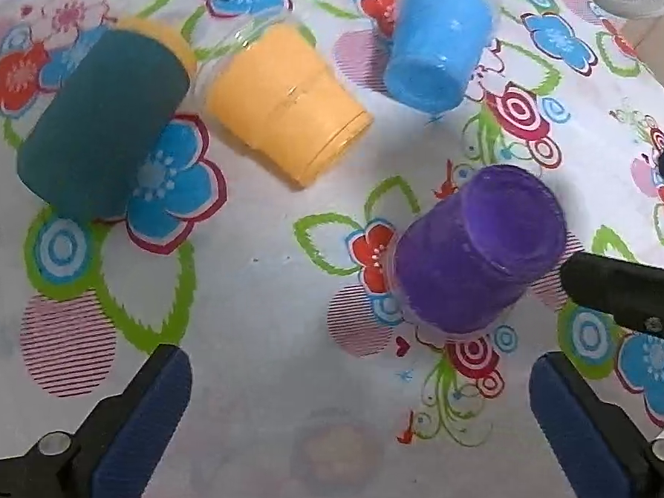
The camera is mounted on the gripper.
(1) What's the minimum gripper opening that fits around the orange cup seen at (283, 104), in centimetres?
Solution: Approximately 7.3 centimetres.
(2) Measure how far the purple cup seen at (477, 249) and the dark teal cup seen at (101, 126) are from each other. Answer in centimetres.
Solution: Close to 18.5 centimetres.
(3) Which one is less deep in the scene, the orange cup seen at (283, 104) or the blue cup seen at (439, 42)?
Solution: It's the orange cup.
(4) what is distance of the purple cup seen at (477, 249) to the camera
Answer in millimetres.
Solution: Approximately 175 millimetres.
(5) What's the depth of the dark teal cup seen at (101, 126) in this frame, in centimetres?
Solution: Around 19.8 centimetres.
